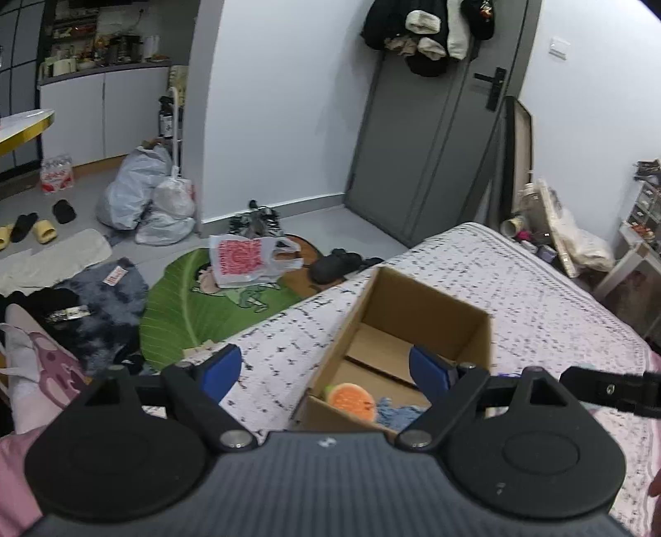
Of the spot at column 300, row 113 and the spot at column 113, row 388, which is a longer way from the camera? spot at column 300, row 113
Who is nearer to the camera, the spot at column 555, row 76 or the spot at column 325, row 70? spot at column 555, row 76
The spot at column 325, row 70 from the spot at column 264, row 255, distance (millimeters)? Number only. 911
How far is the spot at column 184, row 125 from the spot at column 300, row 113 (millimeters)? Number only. 532
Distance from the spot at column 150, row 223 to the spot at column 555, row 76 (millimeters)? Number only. 1824
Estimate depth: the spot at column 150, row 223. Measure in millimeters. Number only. 1147
